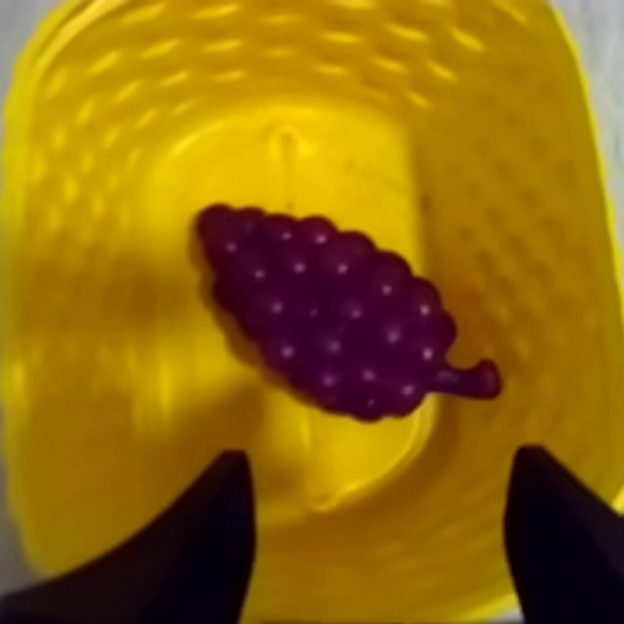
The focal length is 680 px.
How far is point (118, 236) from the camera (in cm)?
27.3
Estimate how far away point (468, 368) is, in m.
0.284
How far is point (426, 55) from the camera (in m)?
0.263
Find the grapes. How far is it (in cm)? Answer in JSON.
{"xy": [336, 336], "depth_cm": 25.1}
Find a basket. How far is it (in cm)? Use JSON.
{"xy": [74, 213], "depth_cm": 23.1}
